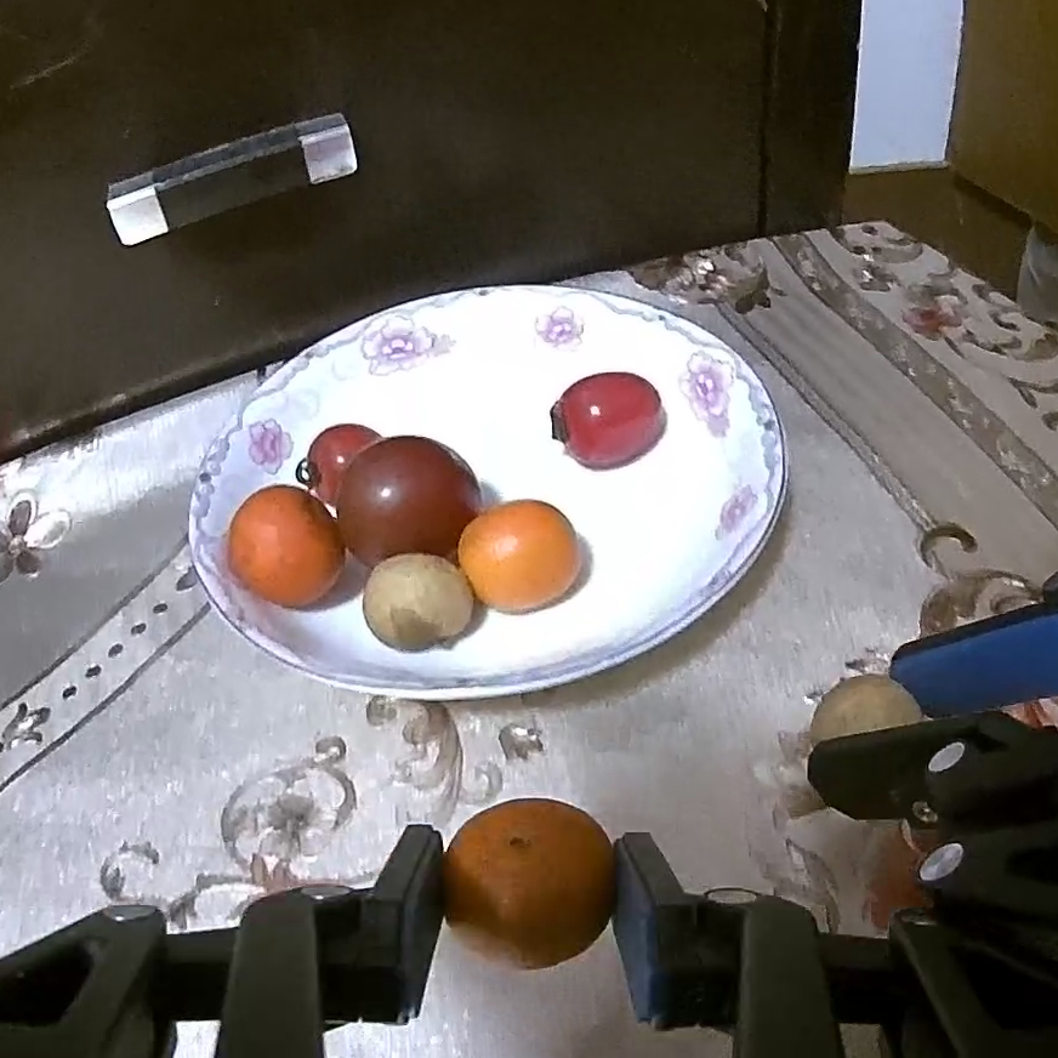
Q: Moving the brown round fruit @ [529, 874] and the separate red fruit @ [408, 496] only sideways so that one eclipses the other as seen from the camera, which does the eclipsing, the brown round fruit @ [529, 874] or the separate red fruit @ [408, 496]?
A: The brown round fruit.
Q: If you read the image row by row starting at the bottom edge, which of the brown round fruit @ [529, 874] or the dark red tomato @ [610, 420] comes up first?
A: The brown round fruit.
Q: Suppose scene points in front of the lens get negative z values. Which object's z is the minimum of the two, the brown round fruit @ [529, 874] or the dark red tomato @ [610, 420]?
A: The dark red tomato.
